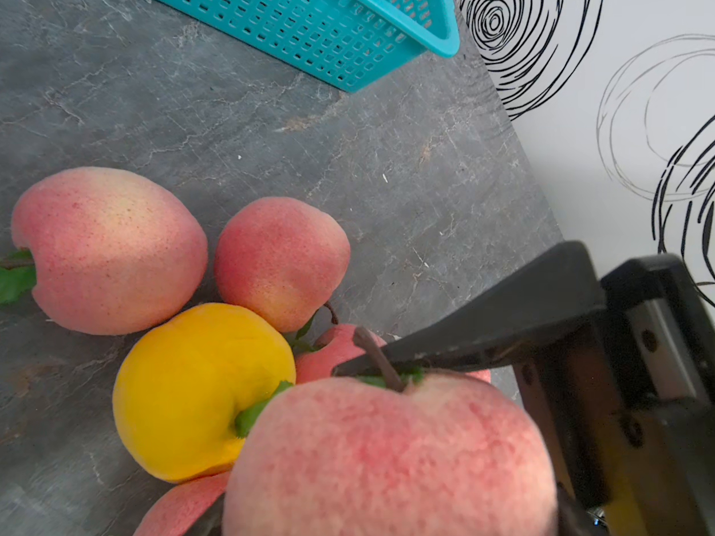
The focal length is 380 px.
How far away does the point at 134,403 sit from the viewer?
0.536ft

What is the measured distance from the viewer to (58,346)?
7.91 inches

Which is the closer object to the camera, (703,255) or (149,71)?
(149,71)

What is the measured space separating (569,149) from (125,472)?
682 millimetres

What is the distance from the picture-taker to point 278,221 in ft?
0.703

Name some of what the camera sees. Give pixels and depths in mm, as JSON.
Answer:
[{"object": "held peach", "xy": [390, 501], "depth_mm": 66}]

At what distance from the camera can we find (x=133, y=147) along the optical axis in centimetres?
25.4

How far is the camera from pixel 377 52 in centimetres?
32.7

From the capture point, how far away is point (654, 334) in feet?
0.316

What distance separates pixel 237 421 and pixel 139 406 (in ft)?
0.127

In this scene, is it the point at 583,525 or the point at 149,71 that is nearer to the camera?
the point at 583,525

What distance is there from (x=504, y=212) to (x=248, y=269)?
0.401 meters

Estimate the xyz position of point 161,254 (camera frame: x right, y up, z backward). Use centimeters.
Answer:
(-8.5, 0.5, -17.7)

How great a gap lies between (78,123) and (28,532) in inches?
7.80

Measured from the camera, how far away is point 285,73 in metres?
0.351

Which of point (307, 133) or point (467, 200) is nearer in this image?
point (307, 133)

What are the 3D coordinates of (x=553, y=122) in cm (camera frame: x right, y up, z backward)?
(32.5, 22.4, -61.9)

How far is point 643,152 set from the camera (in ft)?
1.778
